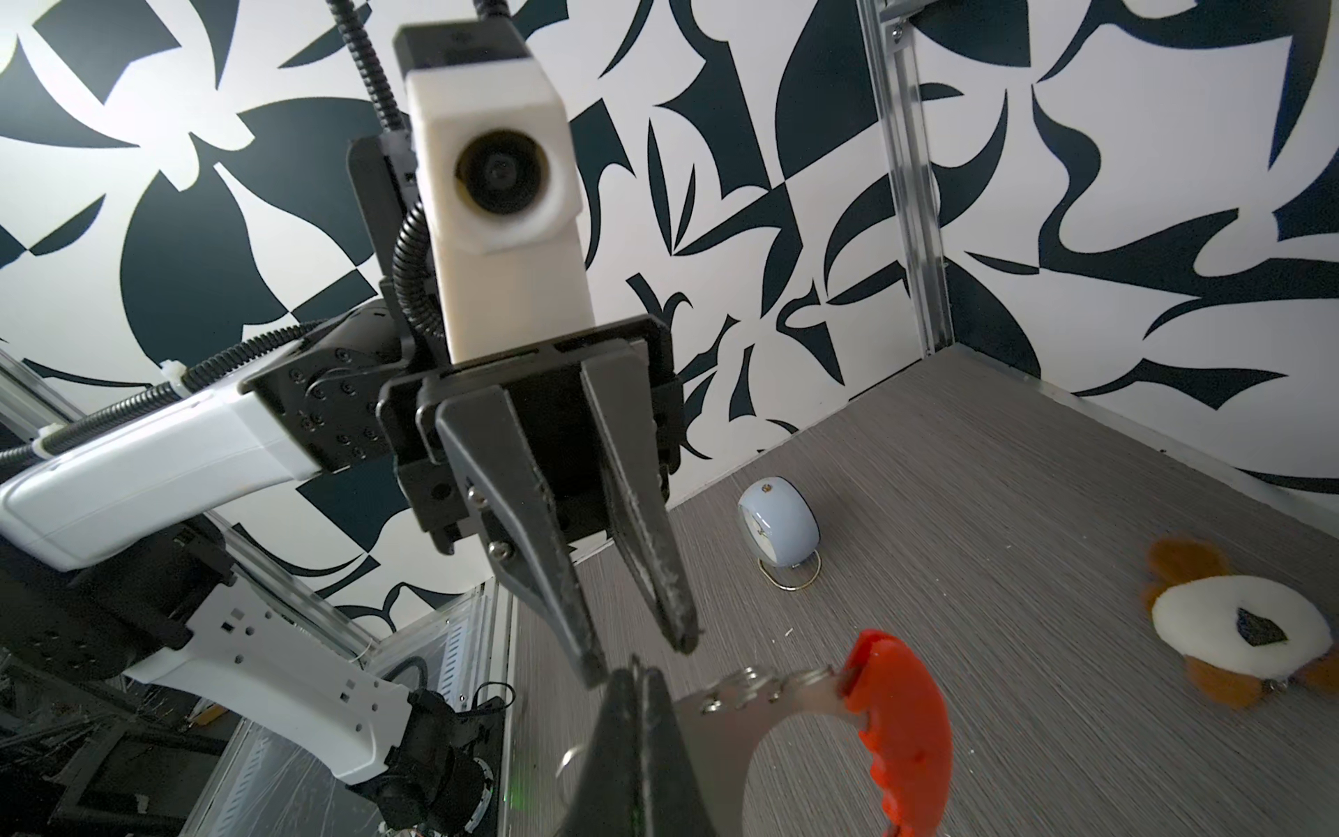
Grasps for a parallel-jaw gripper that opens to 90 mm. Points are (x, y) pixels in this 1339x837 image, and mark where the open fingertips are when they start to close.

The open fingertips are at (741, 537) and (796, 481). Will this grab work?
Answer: Yes

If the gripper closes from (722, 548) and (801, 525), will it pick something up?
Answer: No

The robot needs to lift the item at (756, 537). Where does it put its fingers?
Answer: [[736, 523], [815, 502]]

